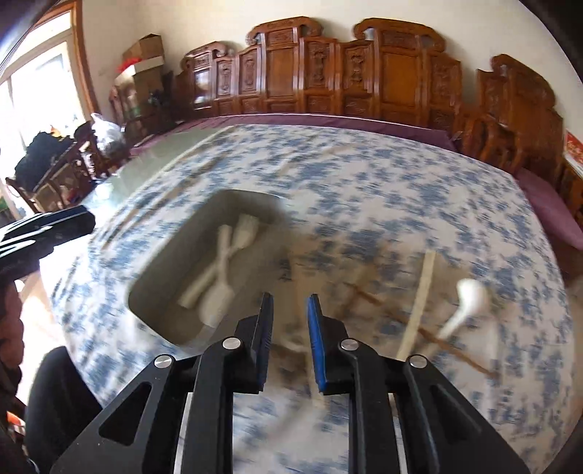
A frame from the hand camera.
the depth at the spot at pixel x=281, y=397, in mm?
Looking through the camera, the spot at pixel x=281, y=397 is about 167 mm away.

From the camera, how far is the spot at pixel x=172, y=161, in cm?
The spot at pixel x=172, y=161 lies at roughly 57.9 cm from the camera.

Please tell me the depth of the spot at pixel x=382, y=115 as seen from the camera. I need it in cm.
Seen from the camera, the spot at pixel x=382, y=115 lies at a depth of 99.1 cm.

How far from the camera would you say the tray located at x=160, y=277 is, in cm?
The tray located at x=160, y=277 lies at roughly 23.9 cm from the camera.

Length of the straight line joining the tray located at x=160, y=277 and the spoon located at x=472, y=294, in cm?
The direct distance between the tray located at x=160, y=277 and the spoon located at x=472, y=294 works out to 36.2 cm.

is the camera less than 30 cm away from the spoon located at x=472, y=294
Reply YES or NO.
YES

